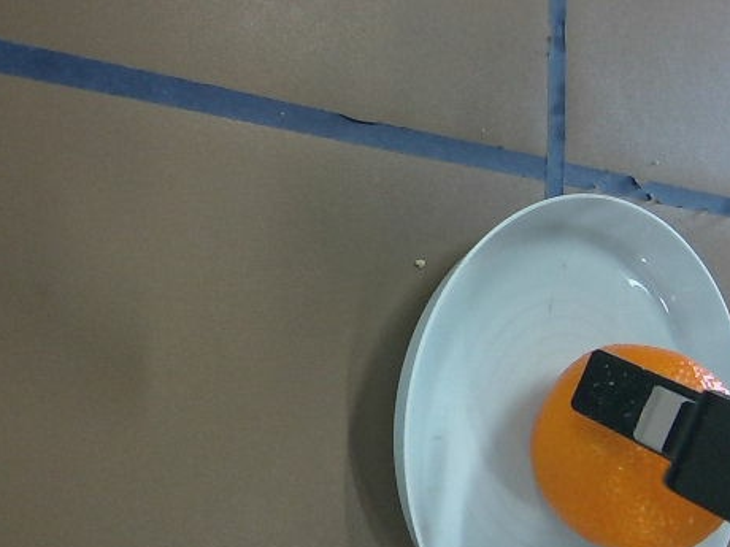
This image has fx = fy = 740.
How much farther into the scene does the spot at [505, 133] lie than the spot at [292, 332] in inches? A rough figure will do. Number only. 2
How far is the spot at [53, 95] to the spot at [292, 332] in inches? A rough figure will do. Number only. 4
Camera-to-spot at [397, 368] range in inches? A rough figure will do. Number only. 11
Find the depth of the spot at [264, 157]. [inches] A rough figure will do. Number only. 10
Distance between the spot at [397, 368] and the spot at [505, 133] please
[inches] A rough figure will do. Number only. 4
